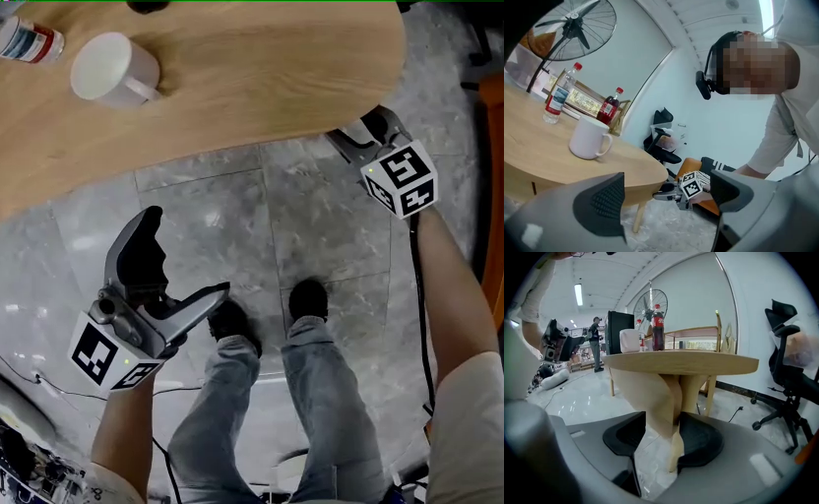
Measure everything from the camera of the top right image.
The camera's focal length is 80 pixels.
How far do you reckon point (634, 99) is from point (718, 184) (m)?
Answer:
1.46 m
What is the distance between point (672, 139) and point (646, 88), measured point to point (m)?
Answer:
0.90 m
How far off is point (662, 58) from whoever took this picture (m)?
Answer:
1.48 m
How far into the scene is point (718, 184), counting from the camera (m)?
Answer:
0.07 m
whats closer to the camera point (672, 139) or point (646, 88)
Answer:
Point (672, 139)
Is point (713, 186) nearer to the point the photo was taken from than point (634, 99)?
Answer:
Yes
